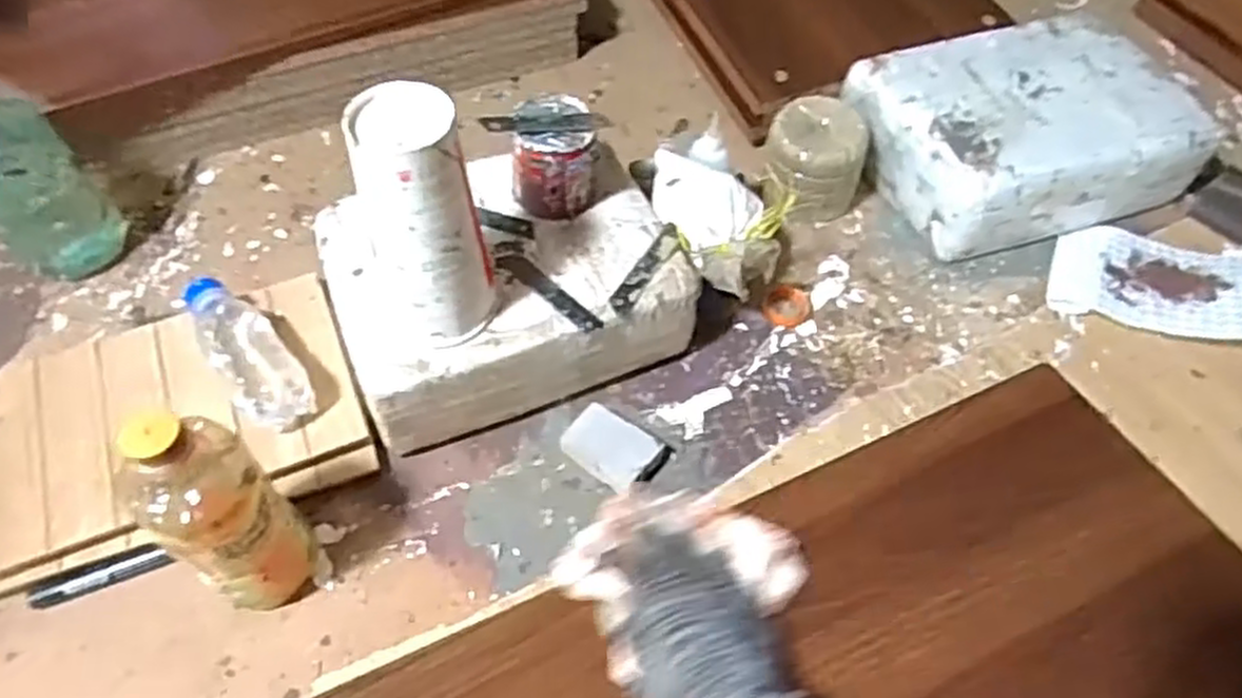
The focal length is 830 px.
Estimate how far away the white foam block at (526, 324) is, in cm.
67.4
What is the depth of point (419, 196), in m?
0.503
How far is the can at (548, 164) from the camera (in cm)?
64.4
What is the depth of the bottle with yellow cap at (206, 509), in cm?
50.8
